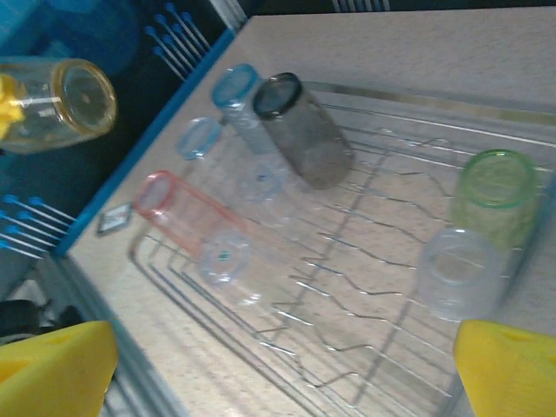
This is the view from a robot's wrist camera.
Between the smoky dark cup at (304, 135) and the pale green cup at (495, 196), the one that lies farther from the camera is the smoky dark cup.
The blue cup at (235, 91) appears at a camera distance of 41 cm.
Point (117, 196) sits deeper in the scene than point (33, 351), by 66 cm.
Between point (37, 42) and point (325, 125), the nearer to the camera turns out to be point (325, 125).
From the viewpoint of this photo, the red-pink cup at (187, 213) is 40 cm away.
